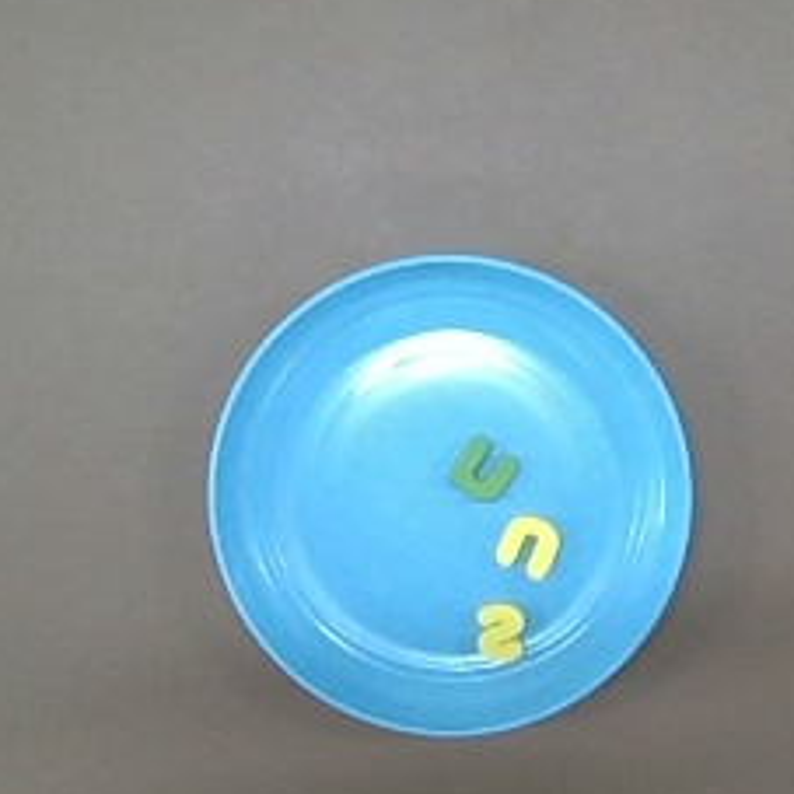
Teleop here, how wide is the blue plate so I can set the jaws, in cm? Just the number. Answer: 19.7
Find the depth of the blue plate. (Unit: cm) Just the number. Answer: 57.4
